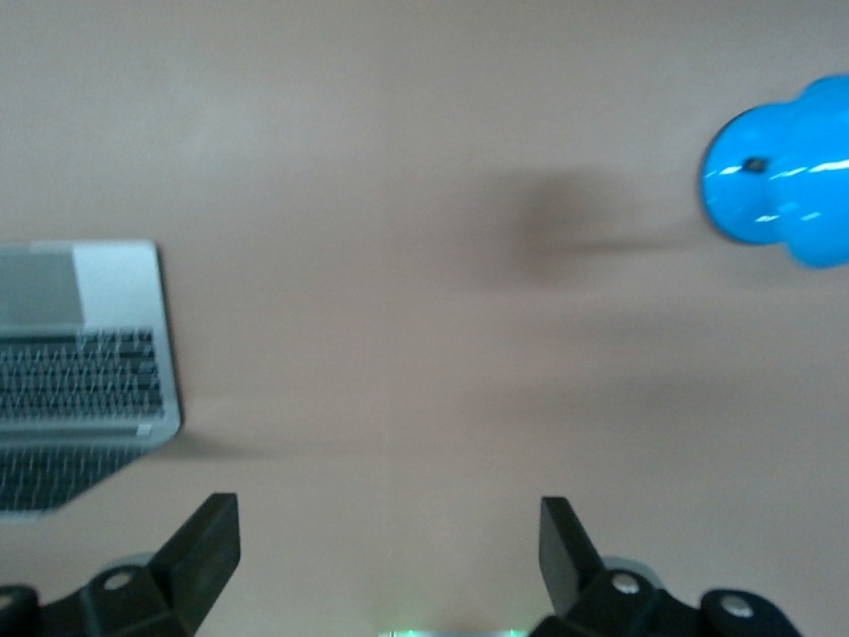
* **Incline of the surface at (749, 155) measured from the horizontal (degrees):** 34°
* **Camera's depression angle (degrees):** 77°
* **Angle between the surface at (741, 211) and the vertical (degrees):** 60°
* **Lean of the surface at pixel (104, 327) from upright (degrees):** 89°
